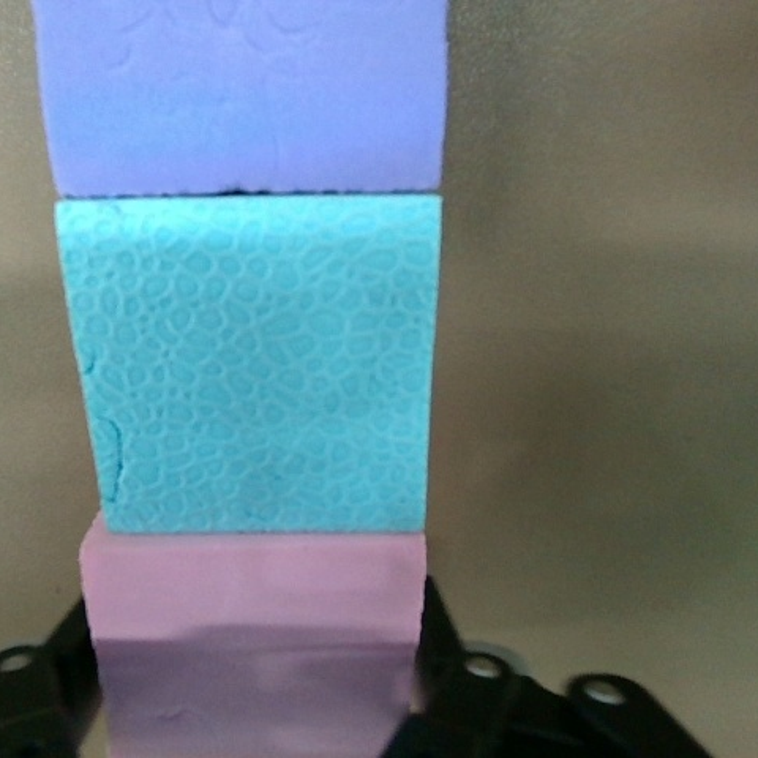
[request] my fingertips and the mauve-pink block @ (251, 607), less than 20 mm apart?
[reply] Nope.
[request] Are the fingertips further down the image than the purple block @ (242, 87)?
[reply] Yep.
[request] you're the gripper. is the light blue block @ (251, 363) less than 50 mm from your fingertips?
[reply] Nope.
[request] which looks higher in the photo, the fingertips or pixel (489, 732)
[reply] The fingertips are higher in the photo.
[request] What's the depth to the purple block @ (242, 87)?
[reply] 89 mm, roughly.
